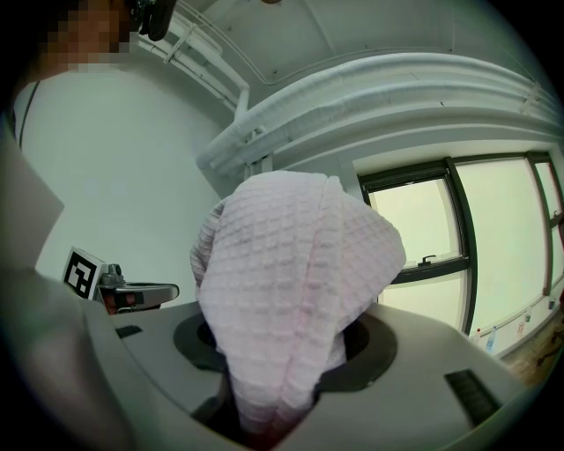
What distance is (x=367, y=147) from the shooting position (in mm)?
825

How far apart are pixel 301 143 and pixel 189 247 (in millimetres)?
1225

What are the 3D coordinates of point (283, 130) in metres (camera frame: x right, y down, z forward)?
(-0.006, -0.635, 0.792)

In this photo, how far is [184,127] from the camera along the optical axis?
887 mm

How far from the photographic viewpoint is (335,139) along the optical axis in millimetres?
954

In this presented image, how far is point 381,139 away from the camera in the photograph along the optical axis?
773 mm

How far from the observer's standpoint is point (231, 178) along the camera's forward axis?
1.341 m

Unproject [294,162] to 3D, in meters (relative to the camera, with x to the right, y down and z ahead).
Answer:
(0.094, -0.561, 1.133)

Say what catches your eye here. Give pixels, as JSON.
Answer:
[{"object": "window", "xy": [493, 237]}]

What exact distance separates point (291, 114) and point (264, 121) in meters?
0.190

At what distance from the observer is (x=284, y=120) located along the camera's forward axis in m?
0.781

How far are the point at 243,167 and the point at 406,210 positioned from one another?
150.6 cm

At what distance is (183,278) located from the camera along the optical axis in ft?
2.594

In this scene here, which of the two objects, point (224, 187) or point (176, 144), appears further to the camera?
point (224, 187)

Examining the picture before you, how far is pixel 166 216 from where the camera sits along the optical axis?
0.763 metres

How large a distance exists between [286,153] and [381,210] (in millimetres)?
973

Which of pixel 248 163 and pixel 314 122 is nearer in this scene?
pixel 314 122
